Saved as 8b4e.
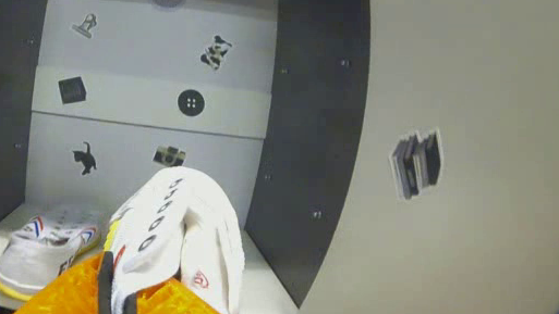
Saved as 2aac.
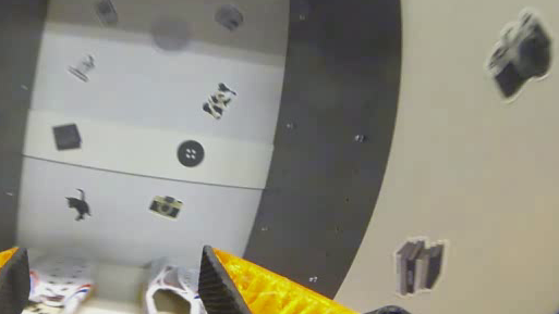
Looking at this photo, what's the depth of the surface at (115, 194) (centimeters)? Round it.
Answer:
Maybe 45 centimeters.
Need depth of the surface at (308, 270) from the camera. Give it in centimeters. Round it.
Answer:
About 36 centimeters.
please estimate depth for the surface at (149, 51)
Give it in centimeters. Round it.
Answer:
The camera is 43 centimeters from the surface at (149, 51).
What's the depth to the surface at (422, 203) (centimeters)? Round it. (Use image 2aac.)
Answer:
That's 24 centimeters.
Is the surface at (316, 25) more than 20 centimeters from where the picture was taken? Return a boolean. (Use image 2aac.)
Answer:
True
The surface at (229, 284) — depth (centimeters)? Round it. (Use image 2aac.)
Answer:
Close to 12 centimeters.
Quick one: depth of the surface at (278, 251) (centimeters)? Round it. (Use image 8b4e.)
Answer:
42 centimeters or so.
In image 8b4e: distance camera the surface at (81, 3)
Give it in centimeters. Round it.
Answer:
Estimated at 40 centimeters.
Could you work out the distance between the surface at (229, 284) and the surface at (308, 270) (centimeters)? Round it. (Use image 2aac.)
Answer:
That's roughly 26 centimeters.
